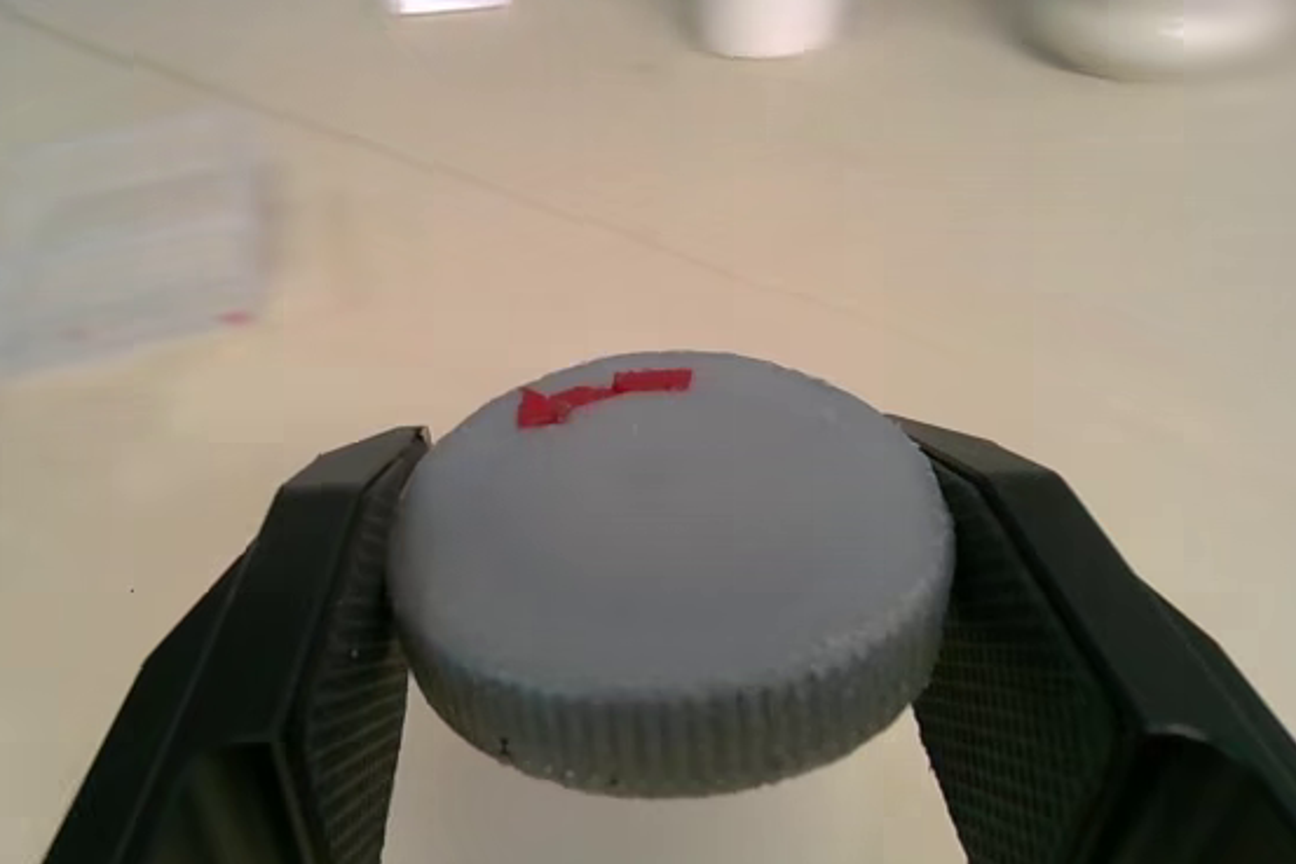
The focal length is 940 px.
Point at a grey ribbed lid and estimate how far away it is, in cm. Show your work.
Position in the image: (669, 591)
Opposite edges: (390, 574), (950, 574)
Size in pixels = 950 - 390 = 560 px
True size ≈ 4.4 cm
Distance = focal length × true size / size in pixels = 940 × 4.4 / 560 = 7.4 cm
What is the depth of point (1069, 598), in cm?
6.4
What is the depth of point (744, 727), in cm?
6.2
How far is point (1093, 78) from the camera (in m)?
0.439
